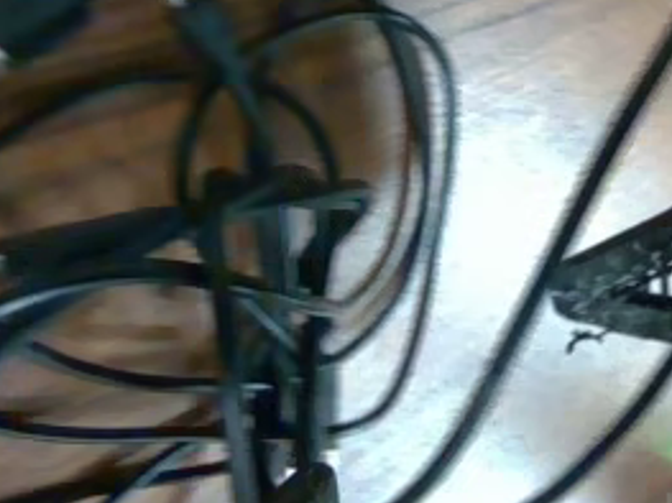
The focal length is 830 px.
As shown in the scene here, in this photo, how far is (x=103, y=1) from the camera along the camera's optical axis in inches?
6.93

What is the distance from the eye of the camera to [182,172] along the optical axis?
0.640 ft

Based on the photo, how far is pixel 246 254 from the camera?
20.8 cm

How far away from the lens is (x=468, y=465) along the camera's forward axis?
0.933ft

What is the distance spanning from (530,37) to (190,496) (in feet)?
0.52

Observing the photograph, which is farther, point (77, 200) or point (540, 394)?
point (540, 394)

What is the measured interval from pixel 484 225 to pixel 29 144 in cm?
13.0

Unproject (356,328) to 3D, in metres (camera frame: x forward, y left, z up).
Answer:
(0.238, -0.007, -0.021)

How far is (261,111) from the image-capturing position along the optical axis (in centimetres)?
19.2

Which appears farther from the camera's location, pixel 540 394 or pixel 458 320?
pixel 540 394

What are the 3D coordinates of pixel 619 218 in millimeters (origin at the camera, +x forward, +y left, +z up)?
(293, -104, 12)

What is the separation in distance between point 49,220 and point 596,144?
172mm

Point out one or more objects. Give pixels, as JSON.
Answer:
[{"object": "cables", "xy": [259, 195]}]

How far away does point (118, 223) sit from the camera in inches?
7.05

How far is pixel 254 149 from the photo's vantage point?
19.4 centimetres

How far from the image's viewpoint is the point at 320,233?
0.21m

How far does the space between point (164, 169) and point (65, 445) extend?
65mm

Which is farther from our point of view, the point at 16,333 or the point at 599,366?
the point at 599,366
